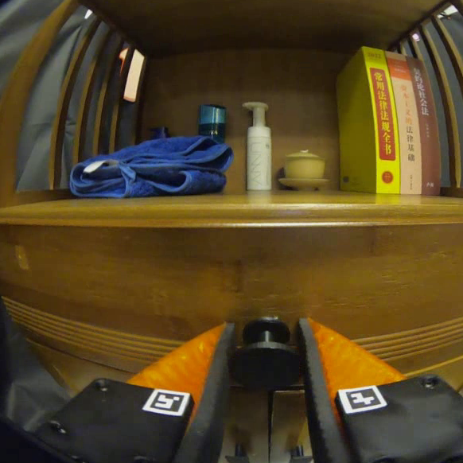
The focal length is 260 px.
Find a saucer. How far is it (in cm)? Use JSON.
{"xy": [294, 182], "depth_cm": 44.7}
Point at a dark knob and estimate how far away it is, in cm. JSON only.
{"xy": [266, 359], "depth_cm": 11.5}
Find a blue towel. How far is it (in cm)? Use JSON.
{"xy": [170, 166], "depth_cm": 25.7}
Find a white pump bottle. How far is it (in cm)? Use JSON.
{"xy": [258, 132], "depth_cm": 45.4}
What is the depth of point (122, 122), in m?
0.412
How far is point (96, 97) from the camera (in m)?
0.313
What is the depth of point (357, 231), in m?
0.142
